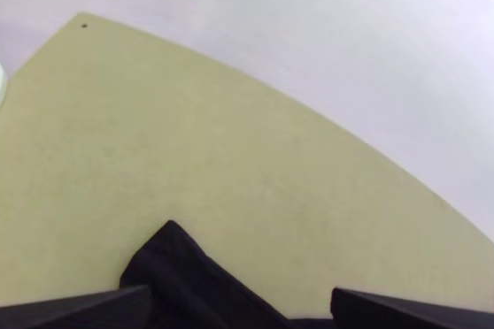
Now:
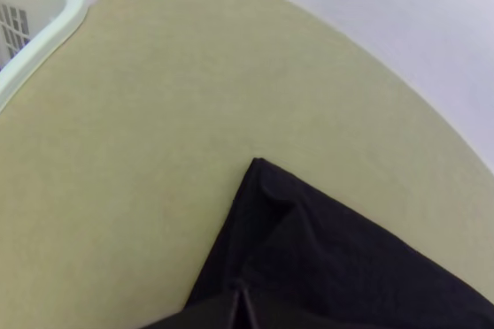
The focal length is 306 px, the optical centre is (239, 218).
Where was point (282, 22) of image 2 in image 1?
[180, 70]
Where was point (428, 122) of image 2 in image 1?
[329, 137]
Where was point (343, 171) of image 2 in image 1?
[241, 202]
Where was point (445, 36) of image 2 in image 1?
[346, 49]
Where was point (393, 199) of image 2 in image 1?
[295, 218]
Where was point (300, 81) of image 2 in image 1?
[197, 126]
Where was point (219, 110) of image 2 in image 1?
[125, 168]
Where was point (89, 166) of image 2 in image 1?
[26, 232]
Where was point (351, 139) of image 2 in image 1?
[248, 171]
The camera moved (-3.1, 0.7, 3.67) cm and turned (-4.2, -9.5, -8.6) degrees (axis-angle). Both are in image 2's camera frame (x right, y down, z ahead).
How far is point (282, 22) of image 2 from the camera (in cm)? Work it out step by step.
In image 1: (180, 70)
Lens distortion: too large to triangulate
Depth ≈ 25.3 cm
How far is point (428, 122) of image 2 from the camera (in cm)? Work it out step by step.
In image 1: (329, 137)
Lens distortion: too large to triangulate
Depth ≈ 28.5 cm
